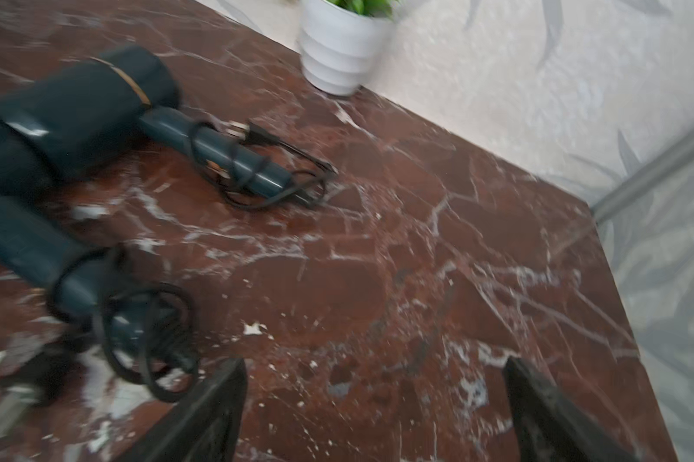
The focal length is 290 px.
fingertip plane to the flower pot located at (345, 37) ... 35.8 centimeters
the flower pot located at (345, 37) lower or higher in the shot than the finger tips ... higher
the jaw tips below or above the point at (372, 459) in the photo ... above
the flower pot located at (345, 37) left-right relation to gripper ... left
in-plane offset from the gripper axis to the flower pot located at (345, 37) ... 3.8 centimeters to the left, then 9.8 centimeters up
